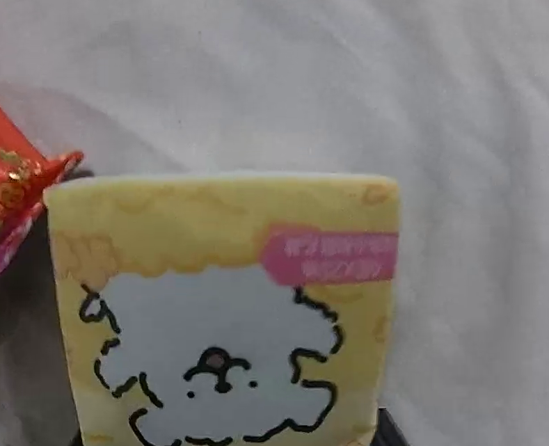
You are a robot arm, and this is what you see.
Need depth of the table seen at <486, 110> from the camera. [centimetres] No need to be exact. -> The table seen at <486, 110> sits about 10 centimetres away.
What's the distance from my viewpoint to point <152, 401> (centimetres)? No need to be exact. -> The camera is 8 centimetres from point <152, 401>.
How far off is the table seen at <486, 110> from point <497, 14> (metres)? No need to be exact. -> Roughly 0.03 metres in a straight line.
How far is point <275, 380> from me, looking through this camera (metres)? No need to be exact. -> About 0.08 metres.
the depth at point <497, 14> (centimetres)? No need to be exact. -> About 11 centimetres.
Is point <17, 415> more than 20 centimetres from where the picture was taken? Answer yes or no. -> no
